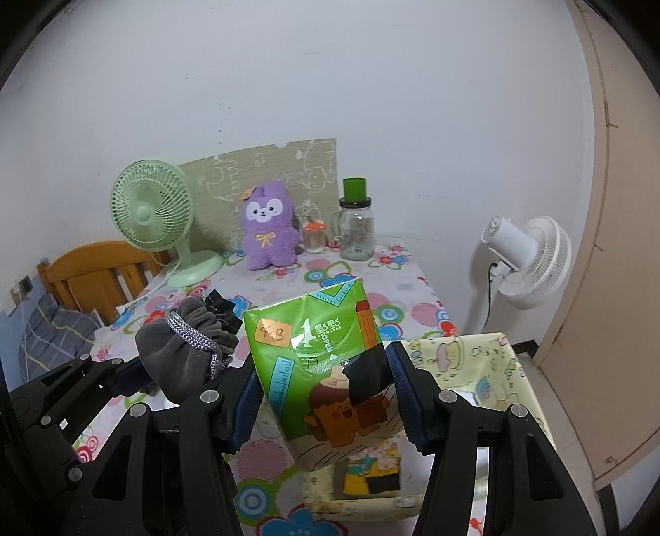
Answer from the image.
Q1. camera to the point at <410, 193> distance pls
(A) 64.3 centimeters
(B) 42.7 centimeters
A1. (A)

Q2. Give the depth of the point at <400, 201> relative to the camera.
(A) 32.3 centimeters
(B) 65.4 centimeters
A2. (B)

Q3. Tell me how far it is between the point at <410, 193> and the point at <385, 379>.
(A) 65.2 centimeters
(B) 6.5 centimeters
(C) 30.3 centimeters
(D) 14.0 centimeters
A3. (A)

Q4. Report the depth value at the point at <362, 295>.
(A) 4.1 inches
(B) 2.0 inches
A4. (A)

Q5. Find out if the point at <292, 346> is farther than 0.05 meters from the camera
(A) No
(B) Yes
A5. (B)

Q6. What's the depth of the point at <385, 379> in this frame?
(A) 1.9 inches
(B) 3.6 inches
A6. (B)

